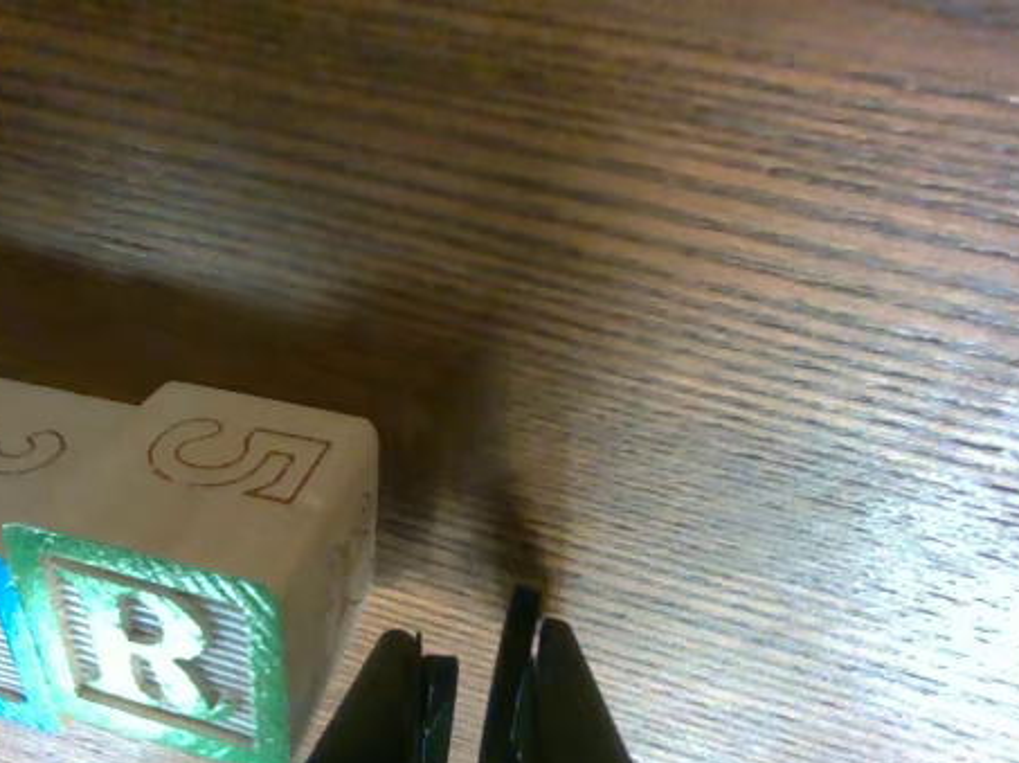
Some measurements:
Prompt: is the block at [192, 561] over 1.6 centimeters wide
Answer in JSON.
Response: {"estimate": true}

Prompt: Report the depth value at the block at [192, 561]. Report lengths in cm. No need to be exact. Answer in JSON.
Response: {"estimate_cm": 7}

